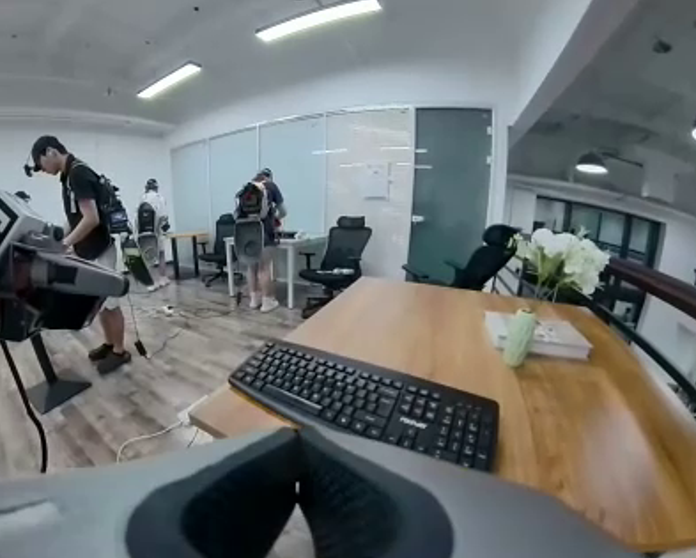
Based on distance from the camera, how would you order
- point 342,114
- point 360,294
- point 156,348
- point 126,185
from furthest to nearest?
point 126,185 > point 342,114 > point 156,348 > point 360,294

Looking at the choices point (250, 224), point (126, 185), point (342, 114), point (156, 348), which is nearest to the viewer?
point (156, 348)

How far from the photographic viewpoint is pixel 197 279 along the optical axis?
3934 millimetres

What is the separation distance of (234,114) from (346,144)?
203.1 cm

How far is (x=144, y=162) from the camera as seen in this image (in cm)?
395.4

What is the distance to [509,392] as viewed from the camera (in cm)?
48.2

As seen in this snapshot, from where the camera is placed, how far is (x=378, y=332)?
0.716 meters

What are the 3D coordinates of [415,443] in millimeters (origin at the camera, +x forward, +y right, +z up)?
(329, 98, -221)

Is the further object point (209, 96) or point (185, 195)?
point (185, 195)

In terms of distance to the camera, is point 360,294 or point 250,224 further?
point 250,224

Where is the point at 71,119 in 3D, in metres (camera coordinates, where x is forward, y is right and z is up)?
(2.567, -4.247, 2.725)

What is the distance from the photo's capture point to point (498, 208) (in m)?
2.992

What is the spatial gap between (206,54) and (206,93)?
37.09 inches

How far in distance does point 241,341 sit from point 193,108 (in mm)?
4485

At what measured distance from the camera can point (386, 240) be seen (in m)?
3.491

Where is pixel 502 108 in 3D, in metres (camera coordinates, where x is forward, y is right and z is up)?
(2.731, 1.841, 1.957)

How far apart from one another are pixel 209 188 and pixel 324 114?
2349 mm

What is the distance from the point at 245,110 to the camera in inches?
145.00

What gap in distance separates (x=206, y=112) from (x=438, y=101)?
374.3 centimetres

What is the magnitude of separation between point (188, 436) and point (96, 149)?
505.8 cm

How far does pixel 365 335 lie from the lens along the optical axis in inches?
27.25

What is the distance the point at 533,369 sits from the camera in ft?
1.836

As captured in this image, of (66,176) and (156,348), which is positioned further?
(156,348)
